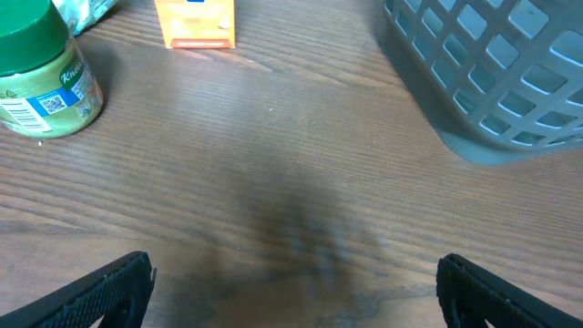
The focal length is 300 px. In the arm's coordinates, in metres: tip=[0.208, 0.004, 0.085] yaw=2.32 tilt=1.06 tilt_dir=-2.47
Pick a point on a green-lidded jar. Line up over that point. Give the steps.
Green-lidded jar: at (51, 97)
Going straight down, the gripper lands at: (268, 312)
Error right in the picture ~ -0.151 m
Error up in the picture ~ 0.118 m
Picture right, in the arm's axes = (cos(yaw), sin(yaw)) = (cos(2.32), sin(2.32)) = (-0.681, 0.732)
Picture up, in the arm's axes = (-sin(yaw), cos(yaw)) = (-0.732, -0.681)
Move = error right * picture right + error up * picture up = -0.151 * (-0.681, 0.732) + 0.118 * (-0.732, -0.681) = (0.016, -0.191) m
Goal = tip + move = (0.208, 0.004) + (0.016, -0.191) = (0.224, -0.187) m
Distance to move = sqrt(0.016**2 + (-0.191)**2) = 0.192 m
Lined up already (within 0.02 m)? 0.192 >= 0.02, so no
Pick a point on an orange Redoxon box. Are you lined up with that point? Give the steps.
Orange Redoxon box: at (197, 21)
Going straight down, the gripper lands at: (268, 312)
Error right in the picture ~ -0.081 m
Error up in the picture ~ 0.235 m
Picture right, in the arm's axes = (cos(yaw), sin(yaw)) = (cos(2.32), sin(2.32)) = (-0.681, 0.732)
Picture up, in the arm's axes = (-sin(yaw), cos(yaw)) = (-0.732, -0.681)
Move = error right * picture right + error up * picture up = -0.081 * (-0.681, 0.732) + 0.235 * (-0.732, -0.681) = (-0.117, -0.219) m
Goal = tip + move = (0.208, 0.004) + (-0.117, -0.219) = (0.091, -0.215) m
Distance to move = sqrt((-0.117)**2 + (-0.219)**2) = 0.248 m
Lined up (within 0.02 m)? 0.248 >= 0.02, so no
